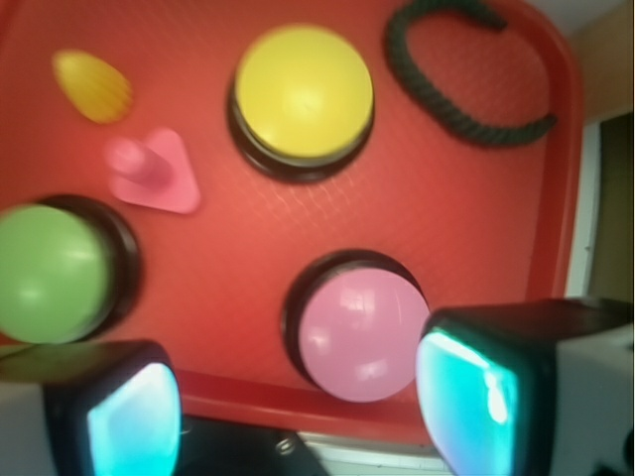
From where the picture was taken, the pink button near x=364, y=317 is about 6.6 inches away.
The breadth of the yellow button near x=303, y=91 is about 2.8 inches.
The actual distance between the yellow button near x=303, y=91 and the pink button near x=364, y=317 is close to 4.7 inches.
